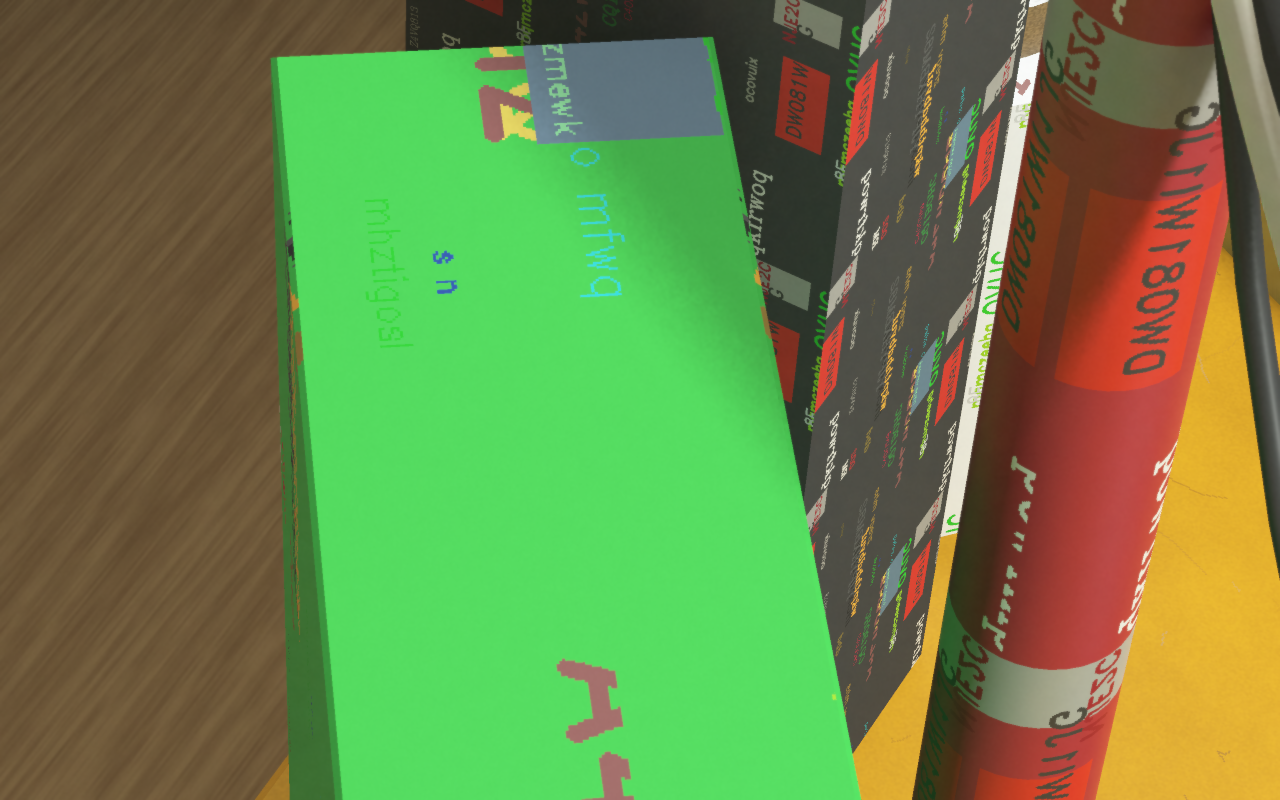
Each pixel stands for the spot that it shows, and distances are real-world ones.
### What's the distance between pixel (897, 615) and pixel (691, 365)?
roughly 7.7 inches

### Compare pixel (146, 342) with pixel (291, 415): which one is closer to the camera?
pixel (291, 415)

### Which has more distance from the camera: pixel (442, 47) or pixel (897, 615)?
pixel (897, 615)

### Determine whether pixel (885, 267) is located at a distance greater than 50 inches from the camera. Answer yes or no.
no

### How far off is pixel (819, 245) from whoever took this picture?
roughly 21.7 inches

### Pixel (819, 245) is how far from pixel (442, 47)?
roughly 2.4 inches

